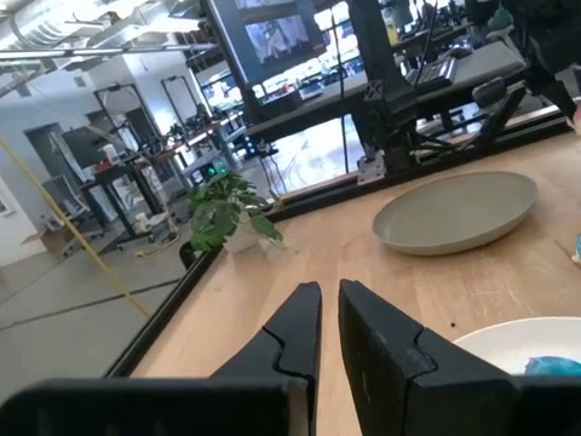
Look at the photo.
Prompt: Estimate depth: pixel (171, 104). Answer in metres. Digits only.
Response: 4.56

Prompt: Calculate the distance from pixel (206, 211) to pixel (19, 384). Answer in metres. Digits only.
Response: 2.38

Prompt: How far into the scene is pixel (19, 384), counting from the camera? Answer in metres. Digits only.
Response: 2.26

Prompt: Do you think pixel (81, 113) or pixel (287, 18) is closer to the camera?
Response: pixel (287, 18)

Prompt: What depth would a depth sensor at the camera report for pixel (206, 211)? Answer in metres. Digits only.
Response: 0.65

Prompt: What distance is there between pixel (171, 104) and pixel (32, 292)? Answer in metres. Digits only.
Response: 2.49

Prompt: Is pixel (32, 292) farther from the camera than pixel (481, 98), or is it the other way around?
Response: pixel (32, 292)

